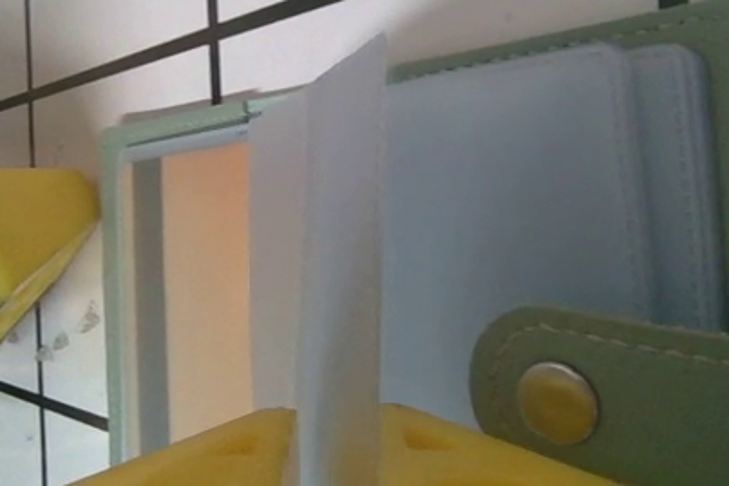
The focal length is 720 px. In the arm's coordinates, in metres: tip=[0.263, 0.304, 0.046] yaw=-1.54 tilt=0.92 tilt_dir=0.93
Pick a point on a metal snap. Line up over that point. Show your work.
Metal snap: pixel (559, 403)
Where the gripper would land: (457, 402)
Gap right in the image ≈ 0.026 m
Gap up in the image ≈ 0.007 m
Image right, in the arm's axes = (cos(yaw), sin(yaw)) = (cos(-1.54), sin(-1.54)) = (0.031, -1.000)
Image up, in the arm's axes = (-sin(yaw), cos(yaw)) = (1.000, 0.031)
Move = gap right · image right + gap up · image up = 0.026 · (0.031, -1.000) + 0.007 · (1.000, 0.031) = (0.008, -0.026) m
New position = tip + move = (0.263, 0.304) + (0.008, -0.026) = (0.271, 0.278) m
Length of the move = √(0.008² + (-0.026)²) = 0.027 m
Lined up to begin with (within 0.02 m)? 0.027 ≥ 0.02, so no
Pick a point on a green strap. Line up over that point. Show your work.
Green strap: pixel (715, 405)
Where the gripper would land: (457, 402)
Gap right in the image ≈ 0.041 m
Gap up in the image ≈ 0.009 m
Image right, in the arm's axes = (cos(yaw), sin(yaw)) = (cos(-1.54), sin(-1.54)) = (0.031, -1.000)
Image up, in the arm's axes = (-sin(yaw), cos(yaw)) = (1.000, 0.031)
Move = gap right · image right + gap up · image up = 0.041 · (0.031, -1.000) + 0.009 · (1.000, 0.031) = (0.010, -0.041) m
New position = tip + move = (0.263, 0.304) + (0.010, -0.041) = (0.273, 0.263) m
Length of the move = √(0.010² + (-0.041)²) = 0.042 m
Lined up to begin with (within 0.02 m)? 0.042 ≥ 0.02, so no
